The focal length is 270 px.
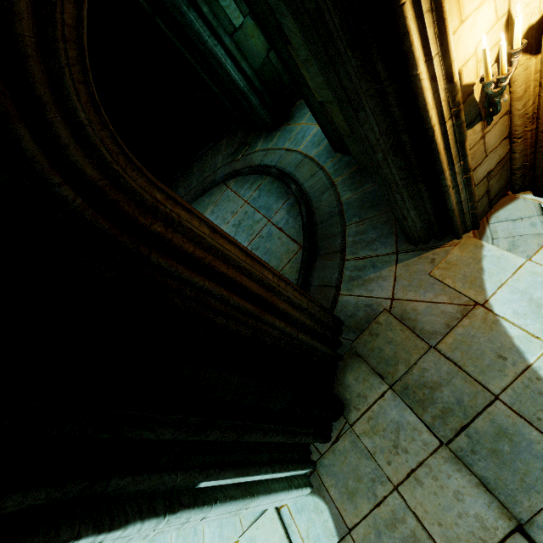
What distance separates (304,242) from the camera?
237 inches

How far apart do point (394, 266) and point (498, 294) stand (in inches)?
55.3

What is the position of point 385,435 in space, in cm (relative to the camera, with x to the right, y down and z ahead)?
(148, 213, 353)

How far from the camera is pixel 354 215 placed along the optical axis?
5.51 meters

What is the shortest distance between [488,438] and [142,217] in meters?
4.08

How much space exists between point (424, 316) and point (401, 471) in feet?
6.46

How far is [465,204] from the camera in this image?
359cm

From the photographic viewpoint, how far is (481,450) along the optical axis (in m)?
2.93

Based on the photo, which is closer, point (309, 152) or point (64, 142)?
point (64, 142)

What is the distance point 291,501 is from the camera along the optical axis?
142 inches

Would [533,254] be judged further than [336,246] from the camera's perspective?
No

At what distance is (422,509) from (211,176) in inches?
428

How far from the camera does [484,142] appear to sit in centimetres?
313

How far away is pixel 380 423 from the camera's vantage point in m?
3.62

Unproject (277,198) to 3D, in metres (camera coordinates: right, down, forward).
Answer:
(0.18, -2.03, 7.52)

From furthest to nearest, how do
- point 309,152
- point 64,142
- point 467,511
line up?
1. point 309,152
2. point 467,511
3. point 64,142

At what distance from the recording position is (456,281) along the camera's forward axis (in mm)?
3830

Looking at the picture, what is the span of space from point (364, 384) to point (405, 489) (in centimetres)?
121

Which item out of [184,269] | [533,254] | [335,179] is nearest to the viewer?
[184,269]

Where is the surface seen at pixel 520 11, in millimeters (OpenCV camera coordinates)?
(2064, -2155, 2250)

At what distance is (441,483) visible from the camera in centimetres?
304

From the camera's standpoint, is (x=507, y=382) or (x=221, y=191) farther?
(x=221, y=191)

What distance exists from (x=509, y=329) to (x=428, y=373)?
1059 mm
